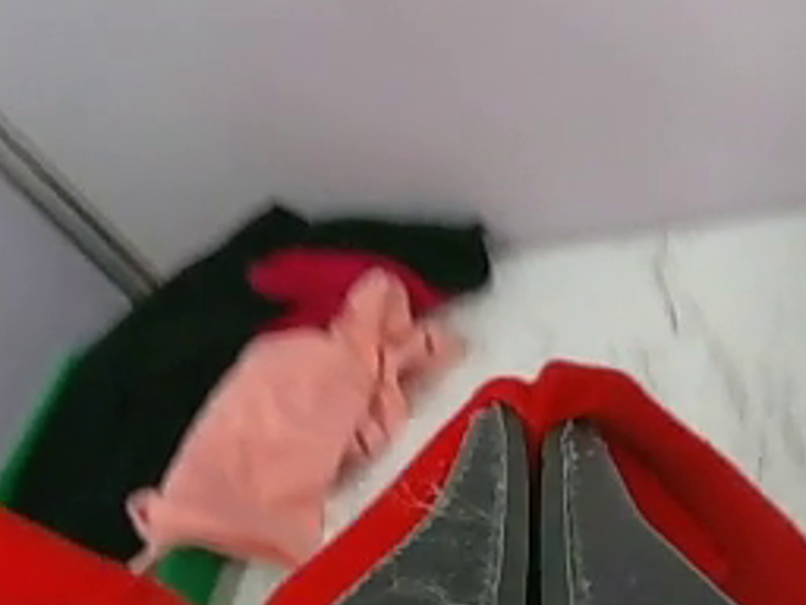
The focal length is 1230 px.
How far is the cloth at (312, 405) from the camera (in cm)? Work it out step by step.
True span ~ 23.9 cm
Edge pixels: (205, 546), (405, 286)
Span in the image = sqrt((405 - 205)**2 + (546 - 286)**2) = 328 px
Depth = focal length * true span / span in the image = 1230 * 23.9 / 328 = 89.6 cm
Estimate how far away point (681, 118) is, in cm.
85.5
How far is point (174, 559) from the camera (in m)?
0.867
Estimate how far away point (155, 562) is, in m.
0.859
